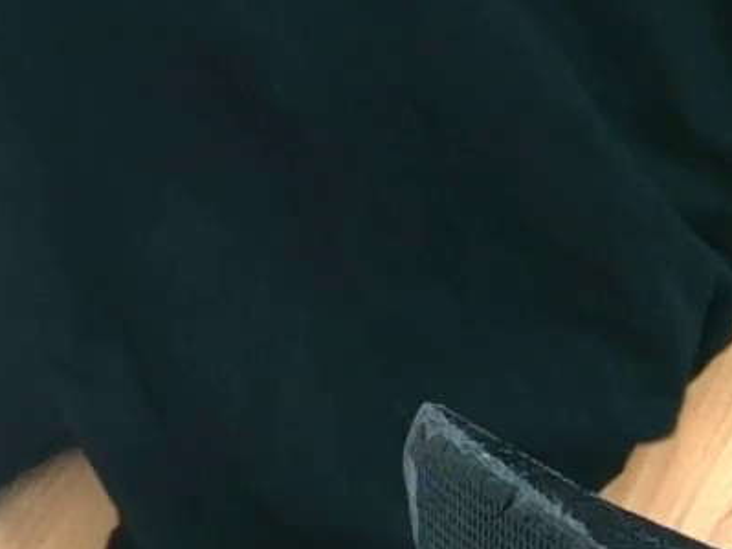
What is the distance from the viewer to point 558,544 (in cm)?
10.9

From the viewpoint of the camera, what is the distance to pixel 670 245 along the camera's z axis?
1.272 ft

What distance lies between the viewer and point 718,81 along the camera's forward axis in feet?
1.229

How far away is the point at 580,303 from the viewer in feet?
1.287

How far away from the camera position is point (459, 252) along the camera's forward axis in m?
0.375

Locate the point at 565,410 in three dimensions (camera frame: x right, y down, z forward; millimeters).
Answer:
(61, 44, 412)

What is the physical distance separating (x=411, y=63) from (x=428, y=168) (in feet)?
0.113

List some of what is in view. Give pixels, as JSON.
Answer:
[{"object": "t-shirt", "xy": [310, 85]}]

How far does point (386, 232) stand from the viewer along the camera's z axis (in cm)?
36.5

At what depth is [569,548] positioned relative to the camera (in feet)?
0.354

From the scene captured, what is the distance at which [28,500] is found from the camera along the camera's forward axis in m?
0.563

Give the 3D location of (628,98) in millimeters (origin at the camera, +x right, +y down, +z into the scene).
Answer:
(71, -50, 369)
